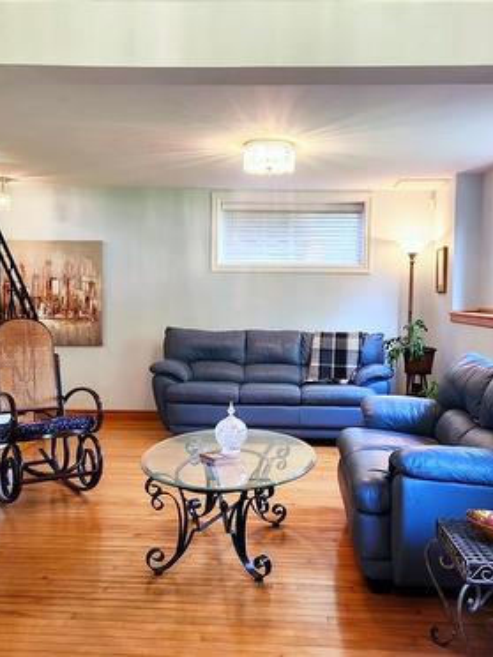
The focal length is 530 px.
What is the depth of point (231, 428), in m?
2.71
